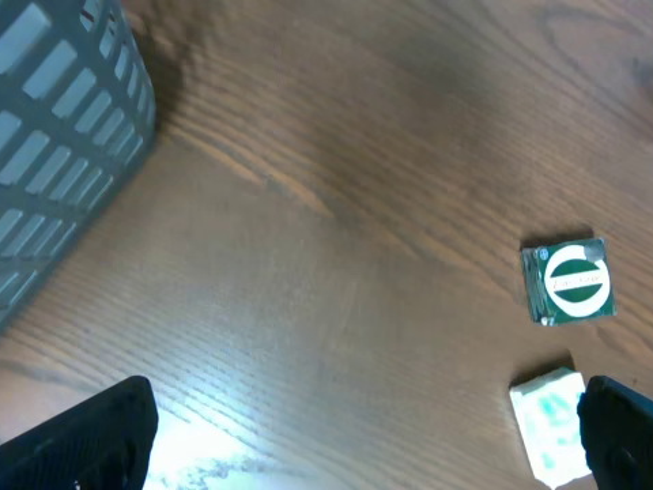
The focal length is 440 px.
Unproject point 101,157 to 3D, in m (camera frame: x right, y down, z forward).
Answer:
(-0.128, -0.050, 0.263)

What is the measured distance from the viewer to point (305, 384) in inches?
13.20

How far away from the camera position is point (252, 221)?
34.7 centimetres

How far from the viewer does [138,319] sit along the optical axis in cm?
33.3

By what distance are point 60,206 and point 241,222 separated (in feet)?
0.401

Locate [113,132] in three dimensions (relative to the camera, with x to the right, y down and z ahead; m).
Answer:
(-0.118, -0.063, 0.257)

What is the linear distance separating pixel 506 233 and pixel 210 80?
271 mm

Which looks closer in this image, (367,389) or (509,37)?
(367,389)

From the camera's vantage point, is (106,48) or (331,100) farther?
(331,100)

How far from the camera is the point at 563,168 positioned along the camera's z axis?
14.52 inches

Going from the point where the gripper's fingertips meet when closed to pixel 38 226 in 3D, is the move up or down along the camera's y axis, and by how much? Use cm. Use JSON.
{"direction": "up", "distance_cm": 4.4}

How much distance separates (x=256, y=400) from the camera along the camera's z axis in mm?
332

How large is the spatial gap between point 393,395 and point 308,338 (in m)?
0.080

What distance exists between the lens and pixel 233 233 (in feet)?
1.133

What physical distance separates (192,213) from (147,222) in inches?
1.30

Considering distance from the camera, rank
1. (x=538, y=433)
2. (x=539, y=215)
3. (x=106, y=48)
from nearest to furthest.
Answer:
(x=106, y=48)
(x=538, y=433)
(x=539, y=215)

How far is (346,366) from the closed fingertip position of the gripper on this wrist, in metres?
0.251

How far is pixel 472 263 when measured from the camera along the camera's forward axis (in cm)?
35.4

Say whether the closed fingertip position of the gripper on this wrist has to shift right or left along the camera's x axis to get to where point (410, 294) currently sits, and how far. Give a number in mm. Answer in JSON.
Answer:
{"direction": "right", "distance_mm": 60}

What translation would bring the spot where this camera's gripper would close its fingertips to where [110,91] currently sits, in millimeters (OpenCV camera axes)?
(-113, -110, 133)

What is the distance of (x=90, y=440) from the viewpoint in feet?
0.264

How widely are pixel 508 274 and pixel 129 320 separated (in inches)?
11.63

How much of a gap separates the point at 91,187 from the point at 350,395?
0.226 m

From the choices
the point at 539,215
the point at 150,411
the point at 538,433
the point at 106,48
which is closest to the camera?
the point at 150,411

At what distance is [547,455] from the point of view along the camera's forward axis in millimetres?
313

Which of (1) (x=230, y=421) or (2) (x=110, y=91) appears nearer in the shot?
(2) (x=110, y=91)

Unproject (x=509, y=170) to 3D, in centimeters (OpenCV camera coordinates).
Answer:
(15.7, -6.3, 36.5)
